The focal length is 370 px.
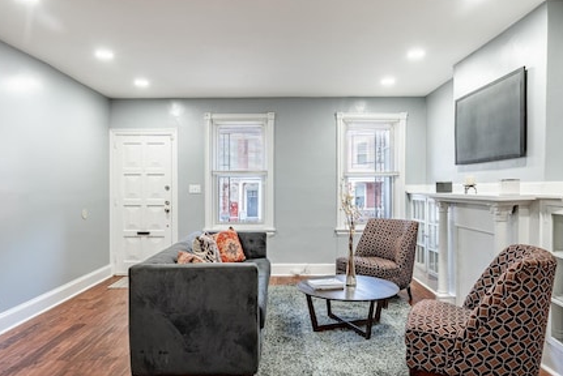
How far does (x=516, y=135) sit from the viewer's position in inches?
113

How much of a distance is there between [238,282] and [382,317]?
1809 millimetres

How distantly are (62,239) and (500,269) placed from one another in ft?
13.9

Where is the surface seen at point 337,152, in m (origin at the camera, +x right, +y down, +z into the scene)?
(0.80, -0.51, 5.24)

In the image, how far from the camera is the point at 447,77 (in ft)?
14.5

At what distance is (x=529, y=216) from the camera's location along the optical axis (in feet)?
8.69

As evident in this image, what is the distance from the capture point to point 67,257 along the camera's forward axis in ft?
13.7

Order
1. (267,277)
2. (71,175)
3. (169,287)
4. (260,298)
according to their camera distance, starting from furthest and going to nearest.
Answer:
(71,175) → (267,277) → (260,298) → (169,287)

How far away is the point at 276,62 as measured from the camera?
3803 millimetres

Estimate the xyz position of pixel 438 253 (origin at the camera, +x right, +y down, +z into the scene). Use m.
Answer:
(1.78, 0.75, 4.18)

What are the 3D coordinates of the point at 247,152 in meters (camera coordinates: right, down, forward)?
(-0.49, -0.52, 5.36)

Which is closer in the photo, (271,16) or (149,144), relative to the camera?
(271,16)

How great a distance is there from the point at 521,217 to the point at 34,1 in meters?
3.79

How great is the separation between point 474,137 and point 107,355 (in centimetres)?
369

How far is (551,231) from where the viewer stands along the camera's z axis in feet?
8.12

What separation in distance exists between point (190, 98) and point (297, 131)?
5.21ft

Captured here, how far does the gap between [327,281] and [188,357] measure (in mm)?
1347

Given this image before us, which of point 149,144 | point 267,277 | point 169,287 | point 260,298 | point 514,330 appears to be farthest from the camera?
point 149,144

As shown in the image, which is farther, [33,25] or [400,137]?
[400,137]

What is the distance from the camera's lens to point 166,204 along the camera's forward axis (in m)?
5.24

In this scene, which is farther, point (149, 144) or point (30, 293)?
point (149, 144)

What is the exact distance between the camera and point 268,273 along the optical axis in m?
3.67

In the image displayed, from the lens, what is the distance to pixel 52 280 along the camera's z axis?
391cm
